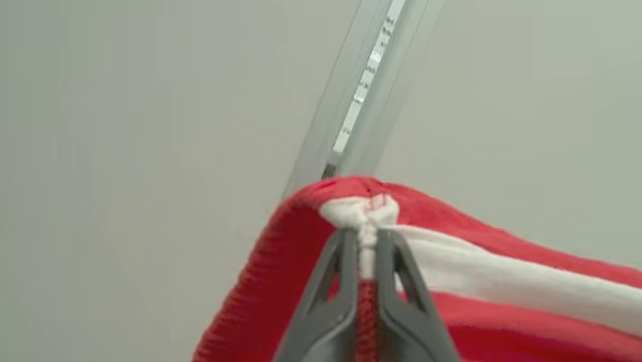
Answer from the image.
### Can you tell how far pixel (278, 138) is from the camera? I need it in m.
0.44m

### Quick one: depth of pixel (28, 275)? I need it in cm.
37cm

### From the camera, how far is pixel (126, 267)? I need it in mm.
391mm

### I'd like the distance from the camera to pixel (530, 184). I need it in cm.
58cm

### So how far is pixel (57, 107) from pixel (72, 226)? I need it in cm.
9cm

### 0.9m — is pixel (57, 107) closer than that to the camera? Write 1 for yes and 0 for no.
1

